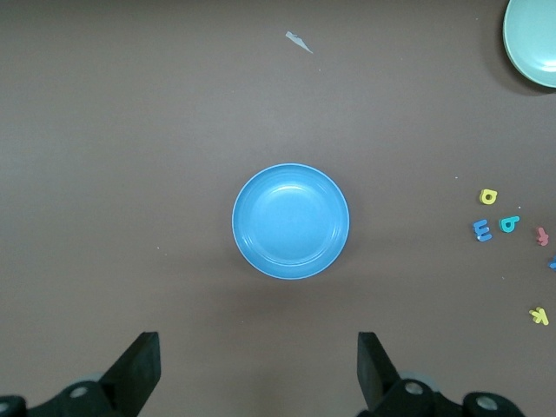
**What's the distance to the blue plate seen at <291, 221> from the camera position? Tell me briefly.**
The camera sees the blue plate seen at <291, 221> at a depth of 58.1 centimetres.

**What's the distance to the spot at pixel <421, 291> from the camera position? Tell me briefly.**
The camera sees the spot at pixel <421, 291> at a depth of 60.0 centimetres.

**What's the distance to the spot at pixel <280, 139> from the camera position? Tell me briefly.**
The camera sees the spot at pixel <280, 139> at a depth of 57.6 centimetres.

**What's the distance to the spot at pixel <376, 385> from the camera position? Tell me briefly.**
The camera sees the spot at pixel <376, 385> at a depth of 12.1 centimetres.

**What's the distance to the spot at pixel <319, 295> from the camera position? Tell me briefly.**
The camera sees the spot at pixel <319, 295> at a depth of 60.5 centimetres.

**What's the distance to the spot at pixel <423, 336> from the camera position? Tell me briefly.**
The camera sees the spot at pixel <423, 336> at a depth of 60.9 centimetres.

